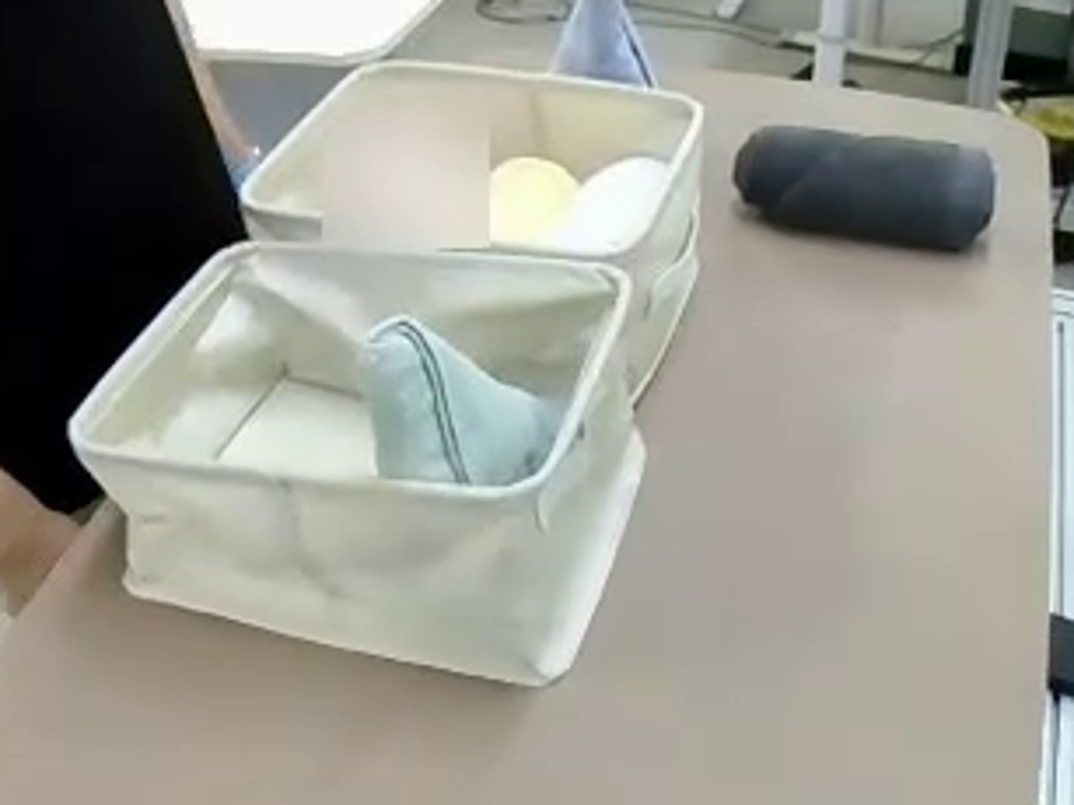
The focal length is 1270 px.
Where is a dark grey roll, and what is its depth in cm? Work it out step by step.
Position in the image: (914, 194)
Edge pixels: (734, 171), (991, 203)
Size in the image = √((991 - 734)² + (203 - 171)²) = 259 px
Physical size ≈ 20.9 cm
Distance = focal length · physical size / size in the image = 1270 · 20.9 / 259 = 102.5 cm
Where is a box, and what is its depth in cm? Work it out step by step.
Position in the image: (229, 379)
Edge pixels: (99, 388), (635, 488)
Size in the image = √((635 - 99)² + (488 - 388)²) = 545 px
Physical size ≈ 32.7 cm
Distance = focal length · physical size / size in the image = 1270 · 32.7 / 545 = 76.2 cm
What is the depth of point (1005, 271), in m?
0.98
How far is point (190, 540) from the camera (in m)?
0.68
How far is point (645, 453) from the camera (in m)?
0.82
